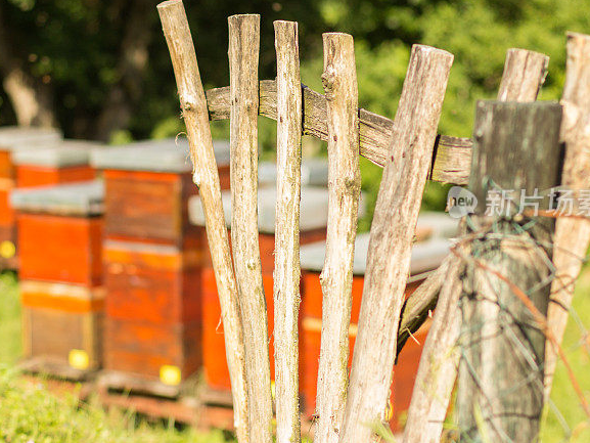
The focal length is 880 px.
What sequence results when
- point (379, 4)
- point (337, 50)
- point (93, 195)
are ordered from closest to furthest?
point (337, 50) < point (93, 195) < point (379, 4)

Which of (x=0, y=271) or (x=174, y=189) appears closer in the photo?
(x=174, y=189)

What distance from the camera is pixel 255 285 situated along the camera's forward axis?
2.56 m

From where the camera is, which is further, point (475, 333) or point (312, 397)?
point (312, 397)

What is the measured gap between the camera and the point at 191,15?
1394cm

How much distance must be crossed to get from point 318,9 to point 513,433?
11535 millimetres

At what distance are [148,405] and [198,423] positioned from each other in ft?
1.27

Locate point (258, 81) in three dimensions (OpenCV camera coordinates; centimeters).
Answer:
(-11, -42, 260)

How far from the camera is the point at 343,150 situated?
2.30 m

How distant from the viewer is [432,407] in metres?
1.99

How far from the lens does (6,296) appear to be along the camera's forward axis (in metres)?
7.35

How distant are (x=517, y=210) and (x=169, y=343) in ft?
11.6

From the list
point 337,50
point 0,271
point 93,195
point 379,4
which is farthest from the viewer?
point 379,4

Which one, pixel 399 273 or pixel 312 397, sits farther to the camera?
pixel 312 397

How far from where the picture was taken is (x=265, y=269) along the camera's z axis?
14.9ft

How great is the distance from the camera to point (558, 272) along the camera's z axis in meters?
1.93

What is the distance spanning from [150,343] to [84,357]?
21.7 inches

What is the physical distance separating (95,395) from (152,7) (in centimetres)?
889

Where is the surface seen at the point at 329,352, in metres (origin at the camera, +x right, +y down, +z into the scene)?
(0.09, 0.35, 2.37)

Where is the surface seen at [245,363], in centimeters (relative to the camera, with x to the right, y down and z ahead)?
(-15, 42, 262)

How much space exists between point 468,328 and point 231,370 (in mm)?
1060

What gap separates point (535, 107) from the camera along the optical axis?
1.76m

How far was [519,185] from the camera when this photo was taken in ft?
5.82
